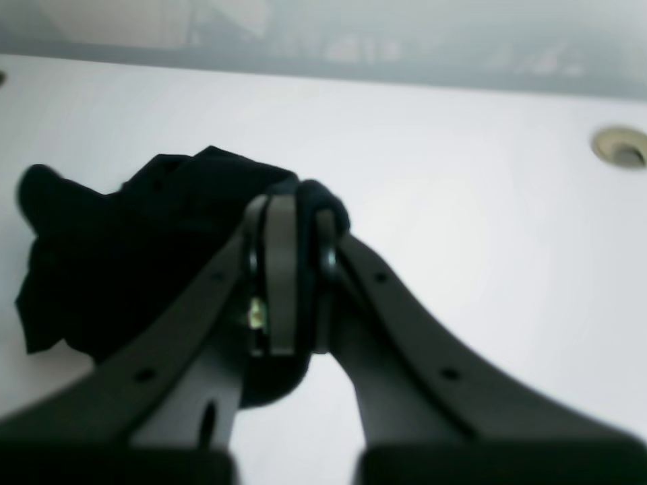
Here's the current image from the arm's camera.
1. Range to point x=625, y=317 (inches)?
Approx. 13.6 in.
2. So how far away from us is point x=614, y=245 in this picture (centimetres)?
Approx. 38.0 cm.
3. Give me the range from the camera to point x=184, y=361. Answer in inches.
Approx. 2.3 in.
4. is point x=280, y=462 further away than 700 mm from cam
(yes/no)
No.
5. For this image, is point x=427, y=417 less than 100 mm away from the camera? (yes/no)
Yes.
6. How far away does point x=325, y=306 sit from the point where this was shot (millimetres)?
Approx. 97 mm.
